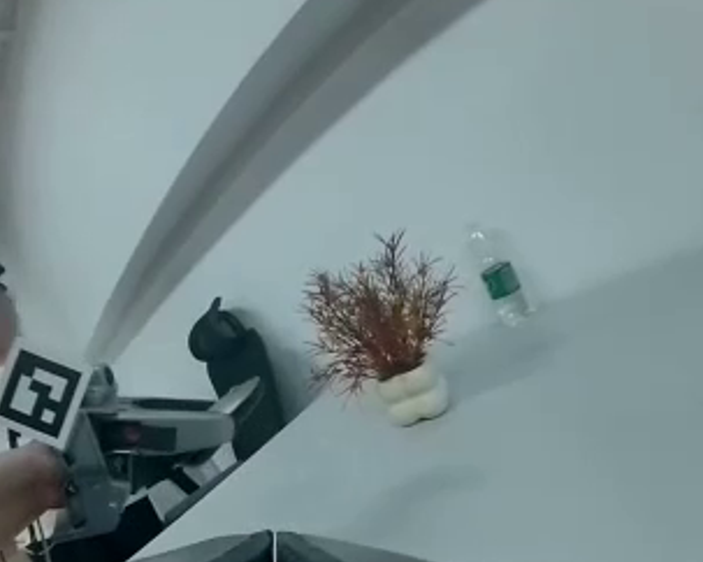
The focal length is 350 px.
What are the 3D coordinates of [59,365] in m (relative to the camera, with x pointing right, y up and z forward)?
(-0.203, -0.050, 0.189)

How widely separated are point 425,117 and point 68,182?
1507 mm

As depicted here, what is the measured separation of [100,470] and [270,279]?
0.900 meters

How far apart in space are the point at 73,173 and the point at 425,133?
1427mm

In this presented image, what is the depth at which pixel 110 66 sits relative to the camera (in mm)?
945

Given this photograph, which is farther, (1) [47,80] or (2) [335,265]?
(1) [47,80]

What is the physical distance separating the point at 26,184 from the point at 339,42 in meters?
2.035

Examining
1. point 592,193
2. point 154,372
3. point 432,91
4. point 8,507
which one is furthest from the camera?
point 154,372

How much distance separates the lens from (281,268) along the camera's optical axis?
40.89 inches

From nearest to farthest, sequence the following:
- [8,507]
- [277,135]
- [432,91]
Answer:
1. [8,507]
2. [432,91]
3. [277,135]

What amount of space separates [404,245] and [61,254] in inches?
72.32

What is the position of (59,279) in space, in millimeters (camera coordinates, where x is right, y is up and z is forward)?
(-1727, 95, 1699)

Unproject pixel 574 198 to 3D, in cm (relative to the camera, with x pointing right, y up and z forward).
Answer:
(41.8, 16.7, 64.6)

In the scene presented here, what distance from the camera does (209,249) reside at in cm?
117.4

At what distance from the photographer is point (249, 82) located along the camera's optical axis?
75.6 cm

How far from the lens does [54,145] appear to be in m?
1.277

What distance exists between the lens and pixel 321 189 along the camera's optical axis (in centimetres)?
90.5

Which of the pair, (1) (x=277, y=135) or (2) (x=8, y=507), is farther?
(1) (x=277, y=135)

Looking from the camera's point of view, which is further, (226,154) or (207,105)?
(226,154)

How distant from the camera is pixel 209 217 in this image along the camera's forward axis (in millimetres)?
1132

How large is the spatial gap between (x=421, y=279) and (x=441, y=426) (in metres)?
0.207

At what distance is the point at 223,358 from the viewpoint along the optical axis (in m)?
1.161

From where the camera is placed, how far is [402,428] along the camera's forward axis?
1.660 ft
